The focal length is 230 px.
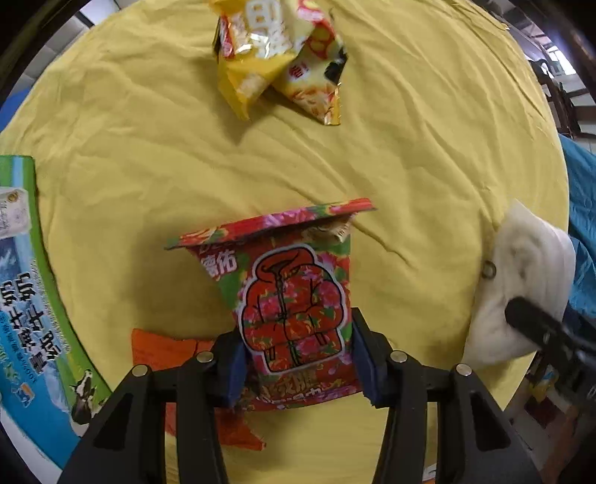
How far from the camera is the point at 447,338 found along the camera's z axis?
0.109m

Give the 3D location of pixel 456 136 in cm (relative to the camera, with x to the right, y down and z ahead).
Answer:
(7.9, -5.8, 8.3)

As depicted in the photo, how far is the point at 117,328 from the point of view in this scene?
0.314ft

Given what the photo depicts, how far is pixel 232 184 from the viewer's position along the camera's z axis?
0.281 ft

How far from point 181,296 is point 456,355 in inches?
6.65

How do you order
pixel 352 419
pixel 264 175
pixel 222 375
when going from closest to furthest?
pixel 222 375
pixel 264 175
pixel 352 419

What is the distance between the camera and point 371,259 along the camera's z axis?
0.314 feet

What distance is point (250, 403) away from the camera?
85 mm

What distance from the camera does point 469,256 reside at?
0.097m

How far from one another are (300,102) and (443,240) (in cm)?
9.0

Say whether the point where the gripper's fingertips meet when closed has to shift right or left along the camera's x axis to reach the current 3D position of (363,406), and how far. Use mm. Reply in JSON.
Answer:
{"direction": "right", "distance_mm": 41}

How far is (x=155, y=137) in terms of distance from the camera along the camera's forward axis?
0.077 meters

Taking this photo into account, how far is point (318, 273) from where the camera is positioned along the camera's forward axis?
7.9 centimetres

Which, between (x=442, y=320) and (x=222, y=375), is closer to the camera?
(x=222, y=375)

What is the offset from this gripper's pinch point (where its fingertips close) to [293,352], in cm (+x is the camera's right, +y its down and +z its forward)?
(-0.2, 0.2, -5.0)

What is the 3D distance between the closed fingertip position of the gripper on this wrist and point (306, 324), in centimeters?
5.2

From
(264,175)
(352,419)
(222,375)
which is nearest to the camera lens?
(222,375)

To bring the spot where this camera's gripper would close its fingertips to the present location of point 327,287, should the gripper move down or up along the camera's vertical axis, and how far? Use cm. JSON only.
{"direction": "up", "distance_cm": 2.3}

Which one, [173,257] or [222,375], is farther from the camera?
[173,257]

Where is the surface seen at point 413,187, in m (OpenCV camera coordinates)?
(0.051, -0.029, 0.089)

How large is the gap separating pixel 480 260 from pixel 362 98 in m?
0.104

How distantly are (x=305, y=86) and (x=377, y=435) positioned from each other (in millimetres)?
223

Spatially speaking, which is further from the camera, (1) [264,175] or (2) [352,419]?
(2) [352,419]

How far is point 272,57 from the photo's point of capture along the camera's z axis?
63 mm

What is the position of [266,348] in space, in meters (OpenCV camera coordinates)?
(-0.012, 0.036, 0.080)

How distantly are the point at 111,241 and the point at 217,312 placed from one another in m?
0.066

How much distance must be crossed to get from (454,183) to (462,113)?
0.041 meters
